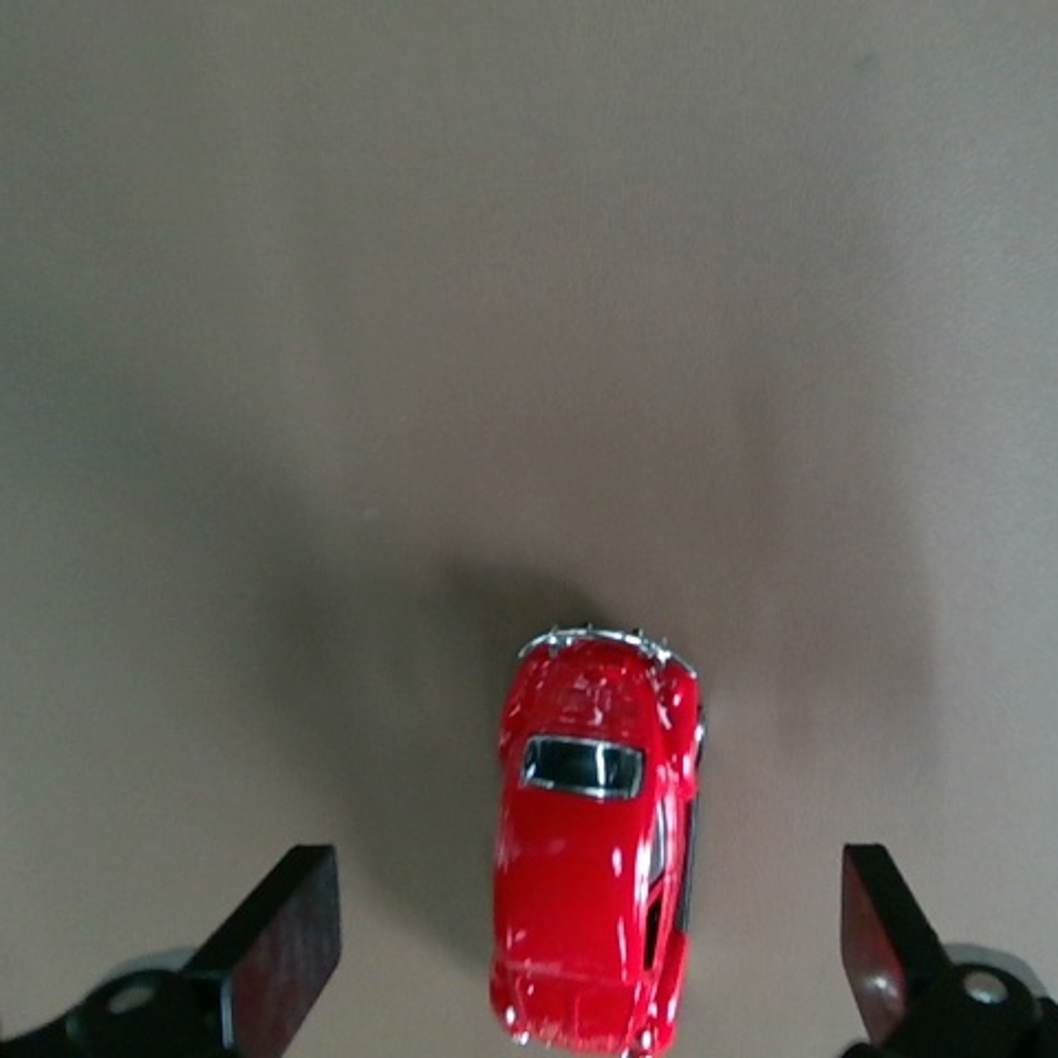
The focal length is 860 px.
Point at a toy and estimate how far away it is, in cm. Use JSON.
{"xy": [602, 721], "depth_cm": 16.7}
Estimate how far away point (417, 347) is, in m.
0.19
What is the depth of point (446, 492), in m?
0.19
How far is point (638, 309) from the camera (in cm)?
17.7
